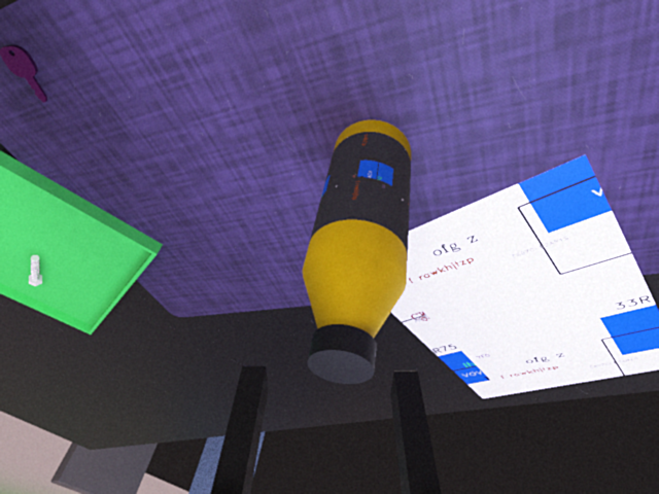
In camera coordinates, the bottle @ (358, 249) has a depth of 201 millimeters.
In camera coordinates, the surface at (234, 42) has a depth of 259 millimeters.
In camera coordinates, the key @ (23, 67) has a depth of 291 millimeters.
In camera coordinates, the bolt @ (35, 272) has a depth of 460 millimeters.
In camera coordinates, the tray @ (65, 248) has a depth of 436 millimeters.
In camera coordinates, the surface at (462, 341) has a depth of 450 millimeters.
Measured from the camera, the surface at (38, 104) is 315 millimeters away.
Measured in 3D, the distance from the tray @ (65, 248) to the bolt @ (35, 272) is 60 millimeters.
